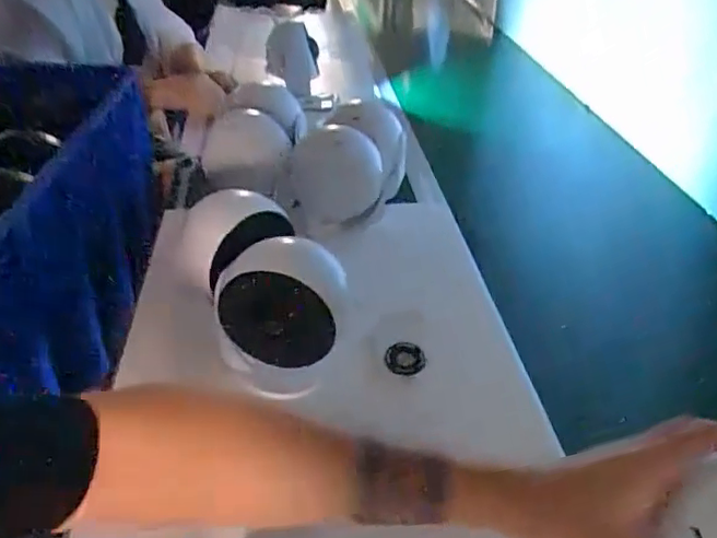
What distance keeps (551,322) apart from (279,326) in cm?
93.4

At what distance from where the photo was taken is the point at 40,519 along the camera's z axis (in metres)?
0.345

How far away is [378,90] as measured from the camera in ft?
4.354

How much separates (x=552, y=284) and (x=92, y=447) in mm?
1115

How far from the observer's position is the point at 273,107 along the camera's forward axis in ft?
2.897

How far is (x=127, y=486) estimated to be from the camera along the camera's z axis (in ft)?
1.215

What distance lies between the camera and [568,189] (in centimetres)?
123.3

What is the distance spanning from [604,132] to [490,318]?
573mm

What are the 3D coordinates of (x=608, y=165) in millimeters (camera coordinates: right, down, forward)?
(478, -198, 1179)

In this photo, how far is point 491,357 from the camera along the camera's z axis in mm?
824

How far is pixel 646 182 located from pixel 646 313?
0.248 m

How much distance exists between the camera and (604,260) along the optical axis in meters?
1.243

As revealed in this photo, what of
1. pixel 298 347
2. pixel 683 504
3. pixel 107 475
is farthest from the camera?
pixel 298 347

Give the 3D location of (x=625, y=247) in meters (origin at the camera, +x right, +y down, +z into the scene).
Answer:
(0.526, -0.042, 1.210)

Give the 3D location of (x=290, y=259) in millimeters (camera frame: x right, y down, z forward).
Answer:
(-61, -9, 585)

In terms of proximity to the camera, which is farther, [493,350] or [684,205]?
[684,205]

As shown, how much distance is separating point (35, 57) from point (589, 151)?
0.969 m

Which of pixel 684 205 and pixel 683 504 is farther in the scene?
pixel 684 205

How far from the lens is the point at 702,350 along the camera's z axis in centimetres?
109.6

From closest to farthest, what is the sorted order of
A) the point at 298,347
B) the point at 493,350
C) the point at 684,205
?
the point at 298,347
the point at 493,350
the point at 684,205

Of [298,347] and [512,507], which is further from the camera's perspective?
[298,347]

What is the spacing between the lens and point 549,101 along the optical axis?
1174 millimetres
